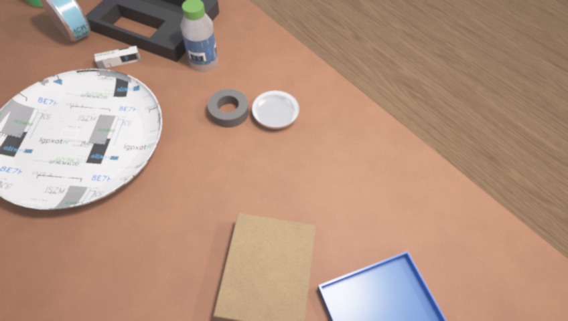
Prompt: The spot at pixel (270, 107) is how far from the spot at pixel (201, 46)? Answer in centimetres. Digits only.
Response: 13.9

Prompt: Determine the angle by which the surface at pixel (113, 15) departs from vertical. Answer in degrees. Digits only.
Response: 0

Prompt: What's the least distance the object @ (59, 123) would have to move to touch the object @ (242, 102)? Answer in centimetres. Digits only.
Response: 6.6

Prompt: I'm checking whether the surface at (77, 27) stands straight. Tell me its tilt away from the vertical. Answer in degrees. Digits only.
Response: 2

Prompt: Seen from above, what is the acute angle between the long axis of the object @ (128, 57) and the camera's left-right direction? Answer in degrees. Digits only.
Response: 19

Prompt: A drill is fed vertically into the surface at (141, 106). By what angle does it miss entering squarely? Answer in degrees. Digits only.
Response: 20

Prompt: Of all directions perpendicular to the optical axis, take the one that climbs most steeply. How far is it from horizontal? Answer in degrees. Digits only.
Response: 32

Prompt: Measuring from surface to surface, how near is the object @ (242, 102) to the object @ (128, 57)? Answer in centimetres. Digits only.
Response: 15.5

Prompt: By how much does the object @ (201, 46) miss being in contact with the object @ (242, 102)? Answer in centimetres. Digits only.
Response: 6.3

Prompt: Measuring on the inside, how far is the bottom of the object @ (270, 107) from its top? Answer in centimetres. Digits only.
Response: 1.2

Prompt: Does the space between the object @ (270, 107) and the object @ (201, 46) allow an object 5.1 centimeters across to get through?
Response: Yes.

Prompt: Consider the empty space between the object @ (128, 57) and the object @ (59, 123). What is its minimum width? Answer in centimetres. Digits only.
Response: 2.3

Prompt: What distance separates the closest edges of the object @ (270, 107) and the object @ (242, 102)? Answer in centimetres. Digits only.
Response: 0.6

